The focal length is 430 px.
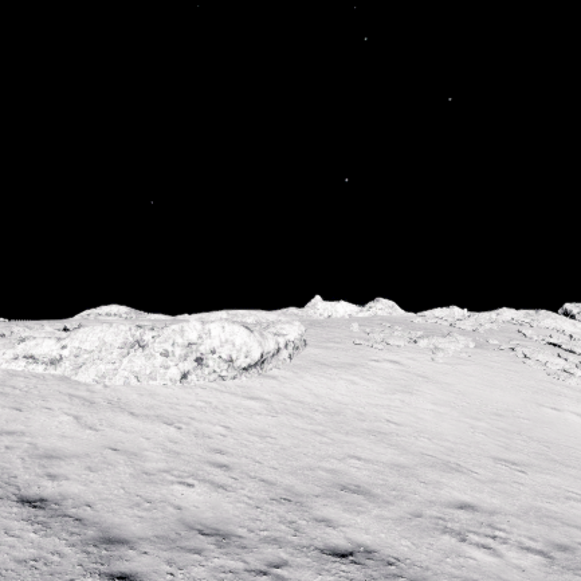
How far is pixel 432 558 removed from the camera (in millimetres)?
8496

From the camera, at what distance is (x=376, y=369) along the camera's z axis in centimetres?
2328

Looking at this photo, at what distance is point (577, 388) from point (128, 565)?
25.8m

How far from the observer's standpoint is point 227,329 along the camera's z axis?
18803mm

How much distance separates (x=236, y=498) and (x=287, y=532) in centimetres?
154

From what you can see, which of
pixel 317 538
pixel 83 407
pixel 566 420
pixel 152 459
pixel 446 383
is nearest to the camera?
pixel 317 538

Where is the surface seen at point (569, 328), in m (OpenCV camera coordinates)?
(40.54, 5.41, 62.60)

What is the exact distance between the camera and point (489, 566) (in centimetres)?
853

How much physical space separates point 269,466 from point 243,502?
2.29 meters

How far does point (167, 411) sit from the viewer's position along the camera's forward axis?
15192 millimetres

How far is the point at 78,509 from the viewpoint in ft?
27.8

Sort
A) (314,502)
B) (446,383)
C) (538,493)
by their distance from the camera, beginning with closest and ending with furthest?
(314,502) → (538,493) → (446,383)

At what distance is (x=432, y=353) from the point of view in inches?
1079

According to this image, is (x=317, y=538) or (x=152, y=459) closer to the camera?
(x=317, y=538)

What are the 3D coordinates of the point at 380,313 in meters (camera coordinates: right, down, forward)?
(9.32, 2.32, 44.67)

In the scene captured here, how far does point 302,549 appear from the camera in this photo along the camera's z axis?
319 inches

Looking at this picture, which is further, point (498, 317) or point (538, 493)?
point (498, 317)

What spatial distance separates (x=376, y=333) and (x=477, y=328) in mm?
12598

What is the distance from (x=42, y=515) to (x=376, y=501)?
6911mm

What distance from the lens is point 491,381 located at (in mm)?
23703

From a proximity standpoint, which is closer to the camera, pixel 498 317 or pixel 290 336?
pixel 290 336

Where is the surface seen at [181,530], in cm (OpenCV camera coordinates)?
(-192, 424, 816)

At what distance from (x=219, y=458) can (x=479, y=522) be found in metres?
6.43
